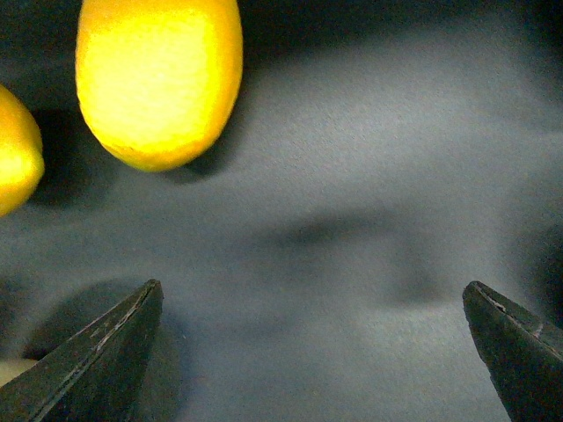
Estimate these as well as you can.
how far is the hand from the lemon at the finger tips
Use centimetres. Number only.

8.9

